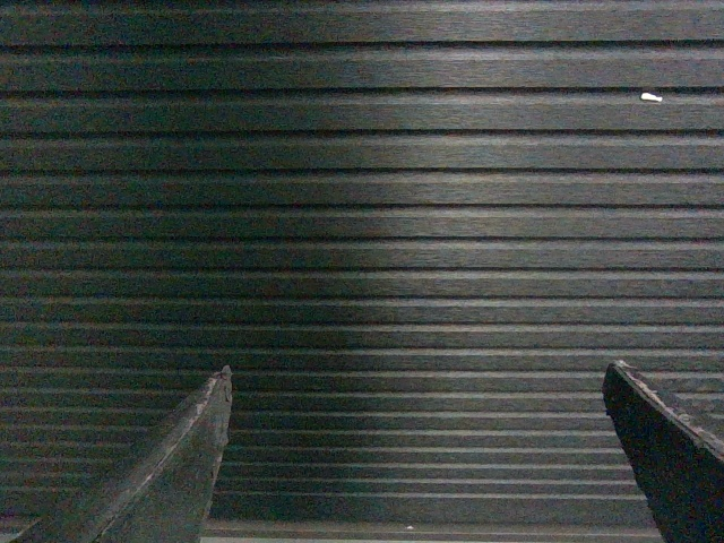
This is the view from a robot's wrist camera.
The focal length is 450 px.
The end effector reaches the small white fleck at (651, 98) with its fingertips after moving 5.5 inches right, 1.3 inches up and 7.4 inches forward.
